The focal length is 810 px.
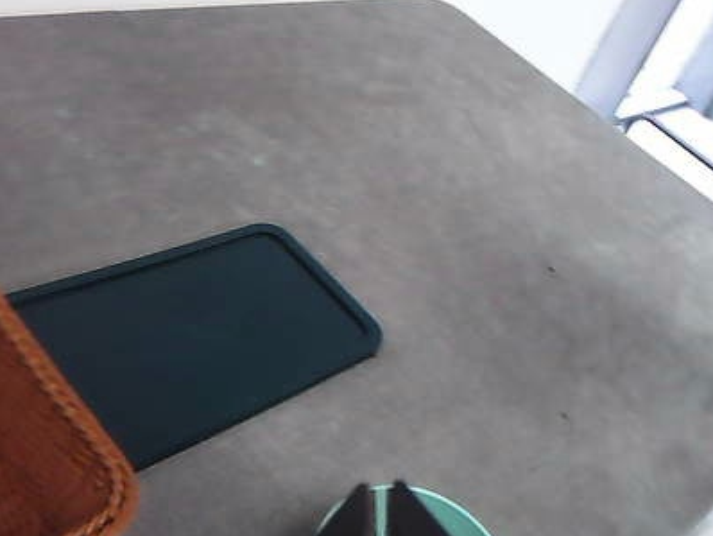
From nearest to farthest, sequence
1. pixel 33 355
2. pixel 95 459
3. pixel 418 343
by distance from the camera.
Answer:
1. pixel 95 459
2. pixel 33 355
3. pixel 418 343

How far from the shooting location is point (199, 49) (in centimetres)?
91.6

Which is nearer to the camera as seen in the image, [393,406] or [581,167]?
[393,406]

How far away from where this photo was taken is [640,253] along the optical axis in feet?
2.88

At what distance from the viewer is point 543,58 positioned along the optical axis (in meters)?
1.77

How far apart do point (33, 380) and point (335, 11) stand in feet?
2.55

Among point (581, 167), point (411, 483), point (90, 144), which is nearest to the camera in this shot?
point (411, 483)

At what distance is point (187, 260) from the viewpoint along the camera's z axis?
25.57 inches

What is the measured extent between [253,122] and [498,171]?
11.00 inches

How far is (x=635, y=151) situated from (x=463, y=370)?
0.55 meters

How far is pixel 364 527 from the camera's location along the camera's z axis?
10.4 centimetres

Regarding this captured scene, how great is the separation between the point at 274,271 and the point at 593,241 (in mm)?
378

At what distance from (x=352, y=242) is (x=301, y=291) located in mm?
94

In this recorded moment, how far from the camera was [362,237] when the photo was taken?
74.8 cm

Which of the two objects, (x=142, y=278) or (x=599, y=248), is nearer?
(x=142, y=278)

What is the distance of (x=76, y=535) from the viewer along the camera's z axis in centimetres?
38.9

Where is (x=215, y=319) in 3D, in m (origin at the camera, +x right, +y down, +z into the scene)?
(-0.105, 0.039, 0.609)

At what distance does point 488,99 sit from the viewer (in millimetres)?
1048

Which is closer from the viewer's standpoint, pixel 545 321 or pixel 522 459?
pixel 522 459

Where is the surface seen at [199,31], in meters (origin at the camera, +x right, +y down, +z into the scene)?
(-0.177, -0.267, 0.944)

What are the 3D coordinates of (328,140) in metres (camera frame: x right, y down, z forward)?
(-0.029, -0.132, 0.856)

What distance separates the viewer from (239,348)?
596mm

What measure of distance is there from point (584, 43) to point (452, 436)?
1.50 metres
